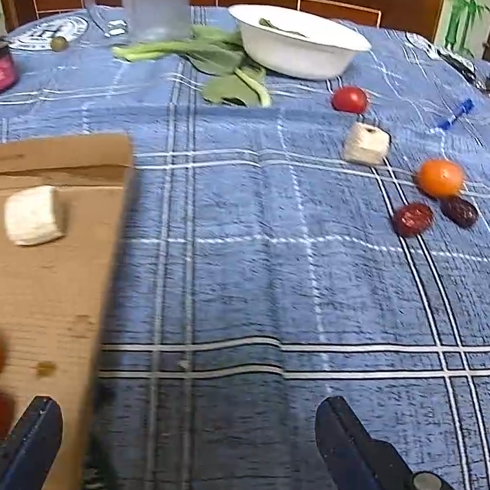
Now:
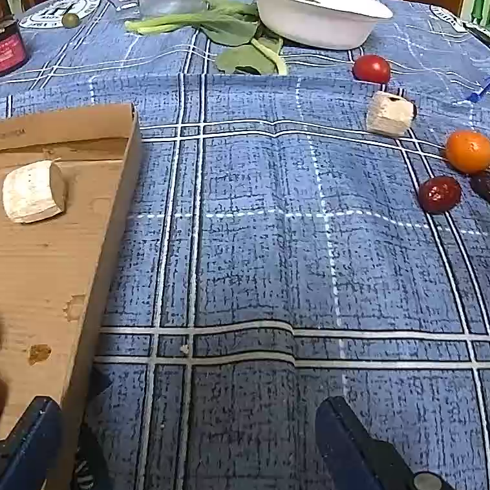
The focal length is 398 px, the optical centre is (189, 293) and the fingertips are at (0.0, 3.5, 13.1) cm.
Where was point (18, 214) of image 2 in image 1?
[20, 236]
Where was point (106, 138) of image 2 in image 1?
[104, 165]
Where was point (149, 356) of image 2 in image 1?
[150, 371]
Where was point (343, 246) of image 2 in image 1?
[324, 269]
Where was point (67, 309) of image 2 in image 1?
[72, 328]
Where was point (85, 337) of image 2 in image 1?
[91, 354]
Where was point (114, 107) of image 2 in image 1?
[111, 136]
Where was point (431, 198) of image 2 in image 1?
[404, 223]
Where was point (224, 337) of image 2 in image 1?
[219, 353]
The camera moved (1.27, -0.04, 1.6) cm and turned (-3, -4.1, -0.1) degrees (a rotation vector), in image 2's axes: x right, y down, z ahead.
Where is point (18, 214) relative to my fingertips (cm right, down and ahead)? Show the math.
In image 1: (20, 236)
Lens distortion: too large to triangulate
Depth ≈ 20.2 cm
Right of the camera ≈ -9.5 cm
Down from the camera ≈ -4.4 cm
Offset = (right, down, depth) − fingertips = (-9.5, -4.4, 20.2) − (0.0, 3.5, 13.1) = (-9.5, -7.9, 7.1) cm
If I closed now, would that point be between the fingertips? no
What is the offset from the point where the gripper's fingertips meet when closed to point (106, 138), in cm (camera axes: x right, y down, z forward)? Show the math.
In image 1: (104, 165)
Lens distortion: large, but it mostly cancels out here
Corrected for the turn = (104, 165) rotated by (3, 4.1, 0.1) degrees = (132, 143)
Parallax in x = 132 − 106 = 26 px
Pixels from centre = 132 − 189 = -57 px
Depth = (focal length × move right − pixels from centre × move ahead) / parallax = (398 × 1.27 − (-57) × 1.6) / 26 = (505.46 − (-91.2)) / 26 = 596.66 / 26 = 22.9 cm
Right of the camera ≈ -5.1 cm
Down from the camera ≈ -9.6 cm
Offset = (right, down, depth) − fingertips = (-5.1, -9.6, 22.9) − (0.0, 3.5, 13.1) = (-5.1, -13.1, 9.8) cm
If I closed now, would that point be between the fingertips? no
